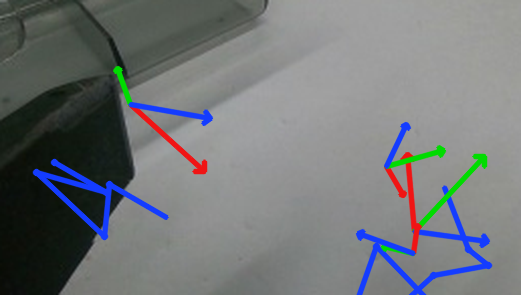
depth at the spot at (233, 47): 175 mm
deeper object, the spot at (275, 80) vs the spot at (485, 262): the spot at (275, 80)
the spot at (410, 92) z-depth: 155 mm
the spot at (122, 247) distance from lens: 129 mm
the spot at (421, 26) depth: 175 mm
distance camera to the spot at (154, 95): 163 mm
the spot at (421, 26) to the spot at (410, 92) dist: 39 mm
